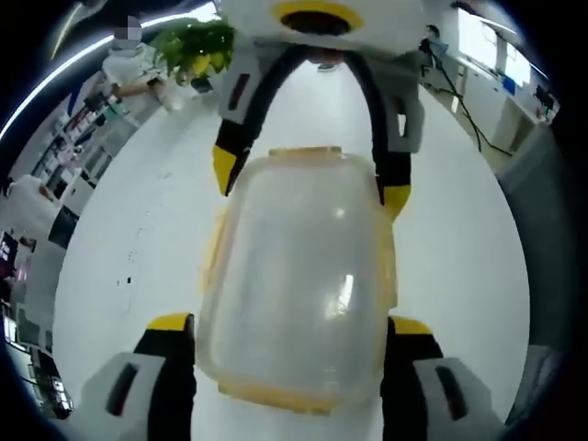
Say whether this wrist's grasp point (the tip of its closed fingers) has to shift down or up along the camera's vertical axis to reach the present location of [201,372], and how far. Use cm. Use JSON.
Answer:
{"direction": "down", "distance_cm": 9.6}

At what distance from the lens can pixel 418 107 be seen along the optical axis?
78 millimetres

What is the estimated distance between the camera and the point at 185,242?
0.222m

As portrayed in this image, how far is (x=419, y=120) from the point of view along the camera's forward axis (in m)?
0.083

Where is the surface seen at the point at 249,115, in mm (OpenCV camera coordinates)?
(-26, -68, 102)

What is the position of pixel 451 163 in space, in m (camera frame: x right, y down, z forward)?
(0.242, -0.096, 0.207)

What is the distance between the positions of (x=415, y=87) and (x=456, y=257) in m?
0.171

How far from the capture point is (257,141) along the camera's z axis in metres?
0.298

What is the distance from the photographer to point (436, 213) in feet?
0.583

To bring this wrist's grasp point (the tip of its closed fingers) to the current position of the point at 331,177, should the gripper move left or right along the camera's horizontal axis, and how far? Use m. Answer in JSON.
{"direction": "right", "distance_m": 0.044}

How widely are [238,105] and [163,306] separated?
22.4 centimetres

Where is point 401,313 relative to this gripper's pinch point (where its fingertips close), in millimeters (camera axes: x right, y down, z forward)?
(99, 26, 15)

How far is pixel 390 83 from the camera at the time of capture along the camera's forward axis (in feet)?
0.242

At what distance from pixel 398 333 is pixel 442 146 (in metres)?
0.308

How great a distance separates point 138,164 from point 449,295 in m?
0.682

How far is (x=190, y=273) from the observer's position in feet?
0.652

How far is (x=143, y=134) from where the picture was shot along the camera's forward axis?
548 mm

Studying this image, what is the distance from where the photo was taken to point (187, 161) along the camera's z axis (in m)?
0.318

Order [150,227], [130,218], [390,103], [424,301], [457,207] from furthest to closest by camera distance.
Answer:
[130,218] > [150,227] > [457,207] > [424,301] > [390,103]

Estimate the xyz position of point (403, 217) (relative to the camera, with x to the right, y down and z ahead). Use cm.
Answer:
(12.0, -1.1, 18.4)

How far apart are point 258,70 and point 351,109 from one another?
293 millimetres

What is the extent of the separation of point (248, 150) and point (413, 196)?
0.617 ft

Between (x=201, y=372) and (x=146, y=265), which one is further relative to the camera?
(x=146, y=265)

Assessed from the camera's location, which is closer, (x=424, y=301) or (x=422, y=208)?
(x=424, y=301)

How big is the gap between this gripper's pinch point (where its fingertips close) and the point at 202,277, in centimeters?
11.8

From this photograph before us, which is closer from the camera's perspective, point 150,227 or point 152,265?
point 152,265

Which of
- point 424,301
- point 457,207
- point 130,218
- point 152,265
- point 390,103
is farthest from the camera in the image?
point 130,218
